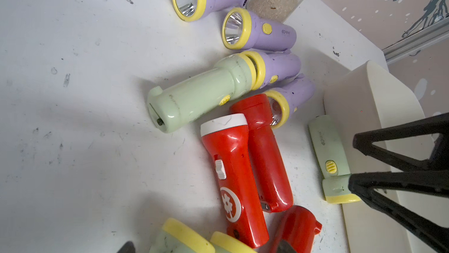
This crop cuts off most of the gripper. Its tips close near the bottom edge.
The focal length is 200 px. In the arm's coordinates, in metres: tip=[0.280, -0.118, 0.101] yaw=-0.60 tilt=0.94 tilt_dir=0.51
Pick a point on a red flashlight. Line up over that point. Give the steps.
Red flashlight: at (224, 133)
Where the gripper would land: (161, 235)
Offset right in the picture ≈ 0.049 m
Offset up in the picture ≈ 0.077 m
Picture right, in the arm's axes = (cos(yaw), sin(yaw)) = (cos(-0.60), sin(-0.60)) = (0.825, -0.565)
Picture up, in the arm's axes = (-sin(yaw), cos(yaw)) = (0.565, 0.825)
Move = offset right × picture right + offset up × picture up = 0.049 × (0.825, -0.565) + 0.077 × (0.565, 0.825) = (0.084, 0.036) m
Target = tip + move = (0.280, -0.118) + (0.084, 0.036) = (0.364, -0.082) m
Distance to move = √(0.084² + 0.036²) = 0.091 m
Lined up before moving (within 0.02 m)? 0.091 ≥ 0.02, so no
